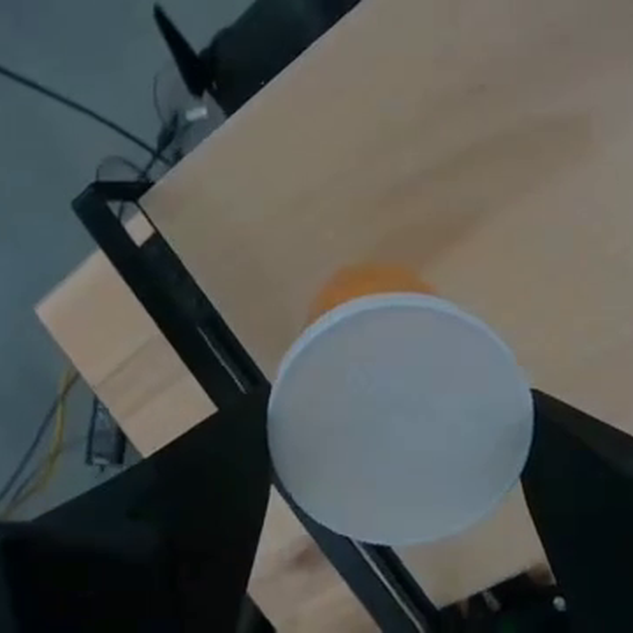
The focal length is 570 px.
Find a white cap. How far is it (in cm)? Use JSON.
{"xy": [401, 396], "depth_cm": 9.6}
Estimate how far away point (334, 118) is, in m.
0.187
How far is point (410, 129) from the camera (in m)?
0.183
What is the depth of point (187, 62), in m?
0.658
